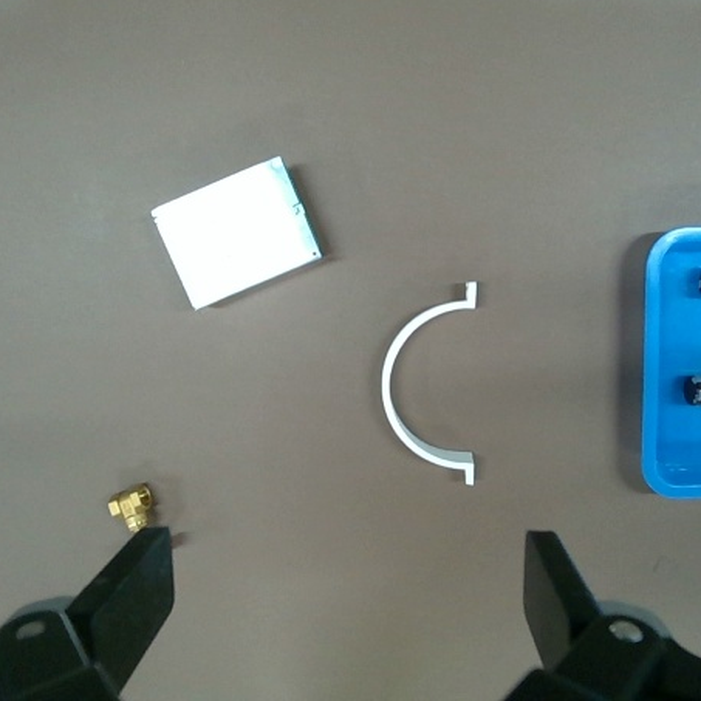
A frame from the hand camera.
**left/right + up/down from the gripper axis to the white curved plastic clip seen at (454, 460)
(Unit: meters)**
right 0.077 meters, down 0.098 meters

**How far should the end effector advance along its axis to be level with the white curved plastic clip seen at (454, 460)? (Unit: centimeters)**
42.3 centimeters

